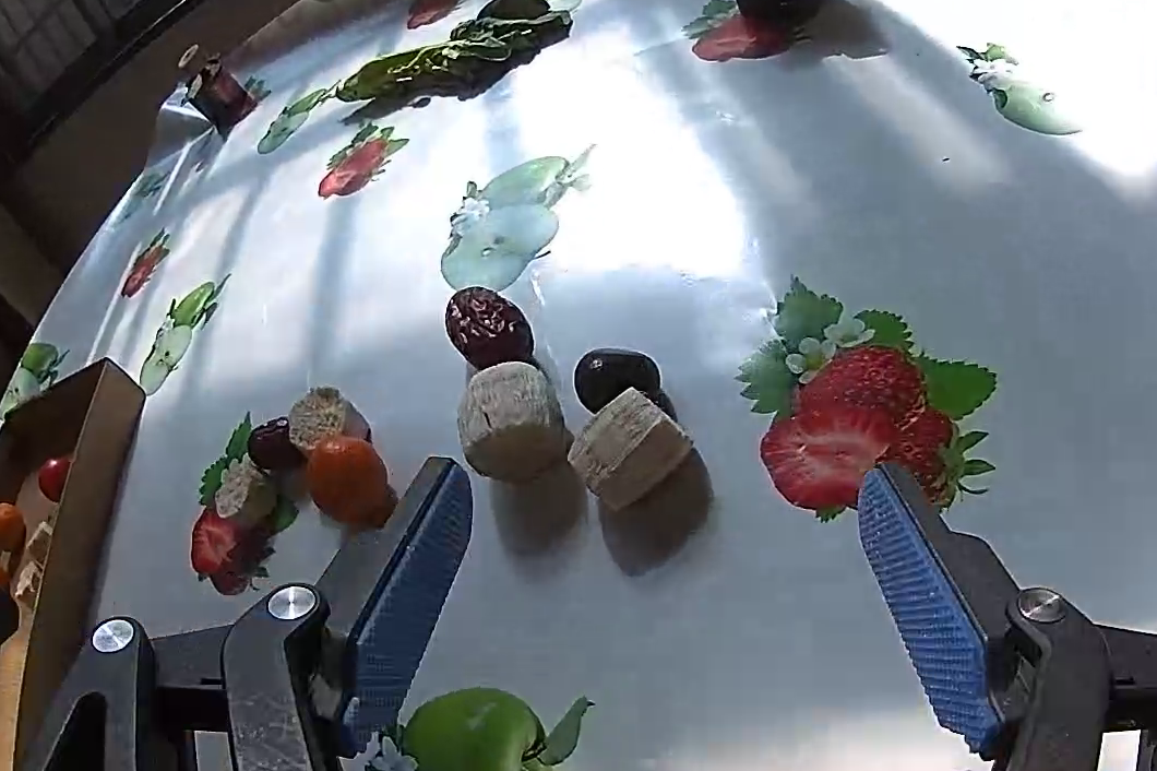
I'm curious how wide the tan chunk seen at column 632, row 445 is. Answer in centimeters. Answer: Roughly 3.0 cm.
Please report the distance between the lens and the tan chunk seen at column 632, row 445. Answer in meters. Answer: Roughly 0.184 m.
